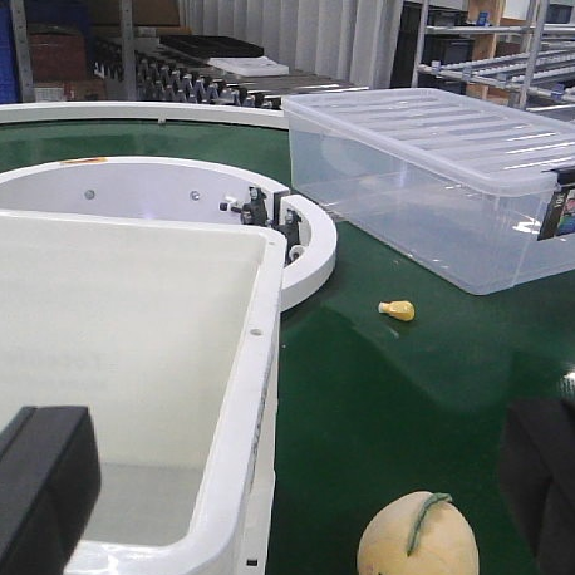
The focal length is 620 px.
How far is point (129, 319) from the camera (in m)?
0.478
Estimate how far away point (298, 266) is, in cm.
81.7
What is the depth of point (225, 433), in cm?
27.3
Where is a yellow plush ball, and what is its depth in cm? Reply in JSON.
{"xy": [419, 550], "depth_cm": 38.6}
